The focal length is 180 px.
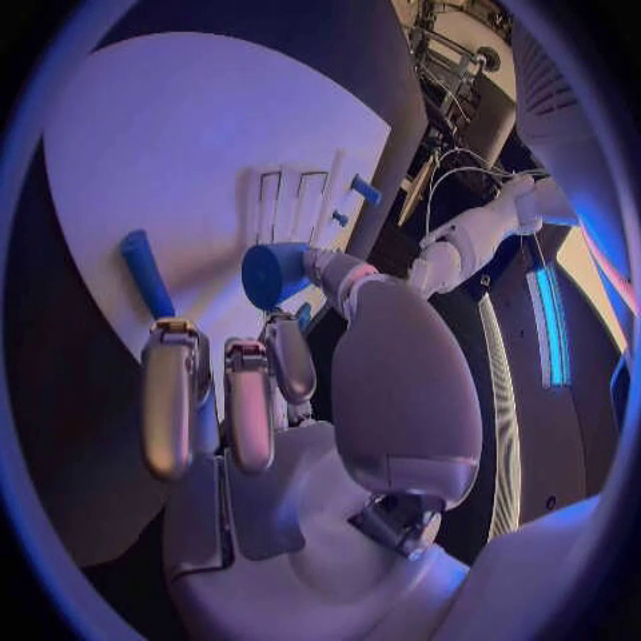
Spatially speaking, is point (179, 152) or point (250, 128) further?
point (250, 128)

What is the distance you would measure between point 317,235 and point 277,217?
0.347ft

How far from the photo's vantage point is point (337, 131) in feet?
0.472

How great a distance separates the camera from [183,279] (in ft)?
0.339

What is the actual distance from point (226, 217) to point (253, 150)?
4.1cm

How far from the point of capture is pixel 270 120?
0.089 metres

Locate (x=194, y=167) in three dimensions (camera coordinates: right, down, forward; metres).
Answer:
(-0.066, -0.066, 0.071)

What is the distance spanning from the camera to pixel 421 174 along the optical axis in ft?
4.058

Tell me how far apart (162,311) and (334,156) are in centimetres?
19.6

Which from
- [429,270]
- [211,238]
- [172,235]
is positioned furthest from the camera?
[429,270]

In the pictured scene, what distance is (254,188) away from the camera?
0.353 ft

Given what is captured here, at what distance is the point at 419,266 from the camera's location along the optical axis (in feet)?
1.015

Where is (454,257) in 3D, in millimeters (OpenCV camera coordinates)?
(273, -98, 283)

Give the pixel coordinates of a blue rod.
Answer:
(148, 271)

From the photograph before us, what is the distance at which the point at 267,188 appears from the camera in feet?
0.363

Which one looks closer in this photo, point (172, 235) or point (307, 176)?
point (172, 235)

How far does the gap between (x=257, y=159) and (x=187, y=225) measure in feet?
0.191

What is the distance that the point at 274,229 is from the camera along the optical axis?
14.1 centimetres
